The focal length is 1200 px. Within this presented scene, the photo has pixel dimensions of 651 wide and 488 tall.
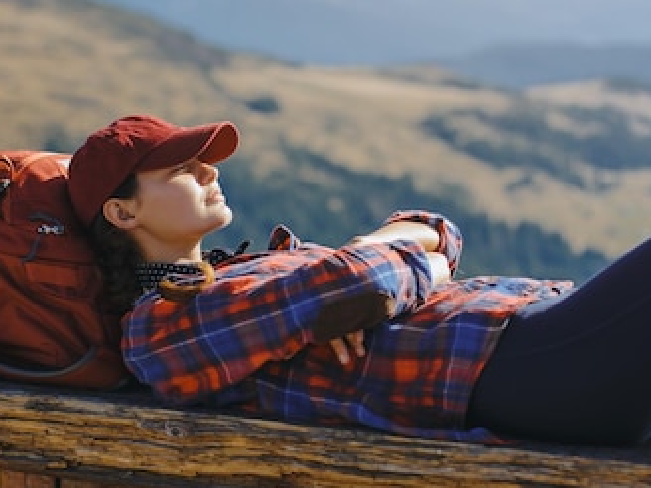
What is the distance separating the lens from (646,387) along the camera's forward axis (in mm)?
3829

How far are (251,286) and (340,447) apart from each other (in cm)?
62

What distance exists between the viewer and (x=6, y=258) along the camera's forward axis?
4.29m

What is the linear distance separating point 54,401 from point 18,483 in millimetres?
476

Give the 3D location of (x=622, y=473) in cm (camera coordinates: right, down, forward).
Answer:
(90, 69, 369)

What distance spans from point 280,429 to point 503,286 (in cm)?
108

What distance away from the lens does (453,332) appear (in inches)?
161

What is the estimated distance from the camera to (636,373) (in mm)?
3830

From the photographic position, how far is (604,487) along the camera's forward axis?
3.72 metres

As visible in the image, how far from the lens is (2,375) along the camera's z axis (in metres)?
4.49

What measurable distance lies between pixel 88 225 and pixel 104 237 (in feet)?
0.27

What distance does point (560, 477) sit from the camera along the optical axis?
148 inches

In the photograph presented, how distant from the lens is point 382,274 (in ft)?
13.2

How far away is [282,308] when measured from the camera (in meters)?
4.04

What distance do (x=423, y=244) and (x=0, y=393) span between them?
168 cm

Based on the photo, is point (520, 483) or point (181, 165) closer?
point (520, 483)

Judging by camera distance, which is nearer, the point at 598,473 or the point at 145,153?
the point at 598,473

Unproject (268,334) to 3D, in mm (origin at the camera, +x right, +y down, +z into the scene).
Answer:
(-192, 305, 4061)

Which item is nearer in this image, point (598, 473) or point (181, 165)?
point (598, 473)

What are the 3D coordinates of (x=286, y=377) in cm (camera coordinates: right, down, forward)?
(-14, 47, 423)

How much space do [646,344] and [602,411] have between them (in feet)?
0.84
